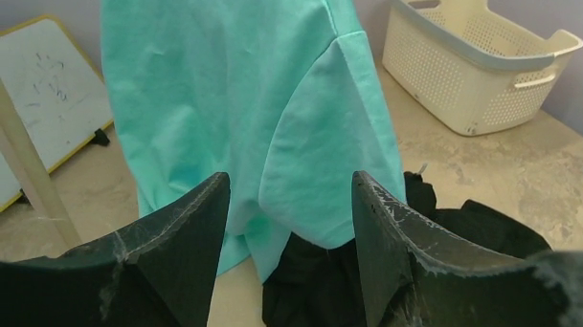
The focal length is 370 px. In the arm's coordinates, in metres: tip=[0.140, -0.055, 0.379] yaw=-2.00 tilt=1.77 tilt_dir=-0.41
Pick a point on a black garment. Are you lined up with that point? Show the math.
Black garment: pixel (313, 301)
Going straight down, the gripper lands: below the image
Gap right in the image: about 0.039 m
Gap up in the image: about 0.122 m
Image right, in the arm's axes = (cos(yaw), sin(yaw)) = (cos(-2.00), sin(-2.00)) = (-0.416, -0.909)
Image up, in the arm's axes = (-sin(yaw), cos(yaw)) = (0.909, -0.416)
Move = gap right * image right + gap up * image up = 0.039 * (-0.416, -0.909) + 0.122 * (0.909, -0.416) = (0.095, -0.086) m
Goal = tip + move = (0.140, -0.055) + (0.095, -0.086) = (0.235, -0.141) m
Distance to move = sqrt(0.095^2 + (-0.086)^2) = 0.128 m
Lined up (within 0.02 m)? 0.128 >= 0.02, so no
